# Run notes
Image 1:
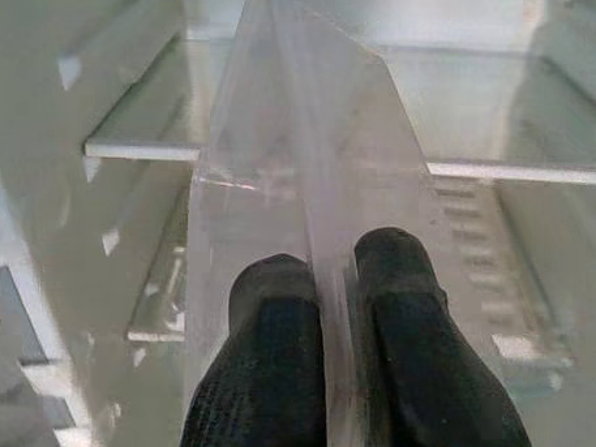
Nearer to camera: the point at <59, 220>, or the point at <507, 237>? It's the point at <59, 220>.
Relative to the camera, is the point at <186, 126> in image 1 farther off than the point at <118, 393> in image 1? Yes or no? Yes
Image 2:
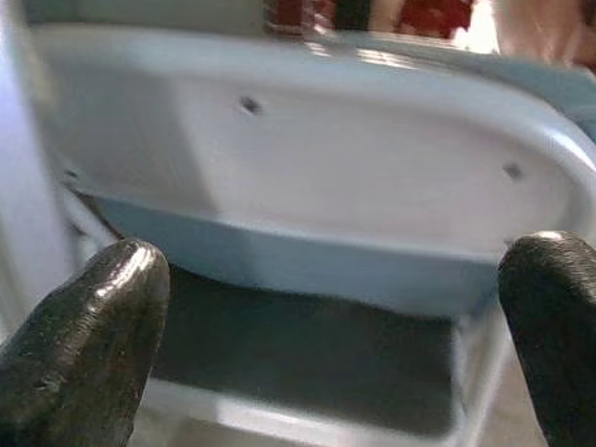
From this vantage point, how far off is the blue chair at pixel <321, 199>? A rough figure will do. About 37 centimeters from the camera.
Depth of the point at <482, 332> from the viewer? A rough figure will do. Roughly 52 centimeters from the viewpoint.
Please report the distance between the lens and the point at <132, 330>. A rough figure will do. Roughly 8 centimeters from the viewpoint.
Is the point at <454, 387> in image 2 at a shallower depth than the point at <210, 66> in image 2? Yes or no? No
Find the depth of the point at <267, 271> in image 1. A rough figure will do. That's 8 centimeters.
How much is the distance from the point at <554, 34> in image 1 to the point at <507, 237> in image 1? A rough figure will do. Just about 19 centimeters.
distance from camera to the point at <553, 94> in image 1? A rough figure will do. Its depth is about 49 centimeters.
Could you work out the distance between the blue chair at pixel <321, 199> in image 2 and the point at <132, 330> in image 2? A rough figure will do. Around 29 centimeters.
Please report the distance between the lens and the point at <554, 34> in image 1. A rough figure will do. Approximately 49 centimeters.
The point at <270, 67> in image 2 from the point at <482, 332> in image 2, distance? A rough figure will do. My estimate is 38 centimeters.
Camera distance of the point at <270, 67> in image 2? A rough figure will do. It's 27 centimeters away.
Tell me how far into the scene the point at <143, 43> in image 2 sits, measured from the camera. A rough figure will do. Roughly 28 centimeters.
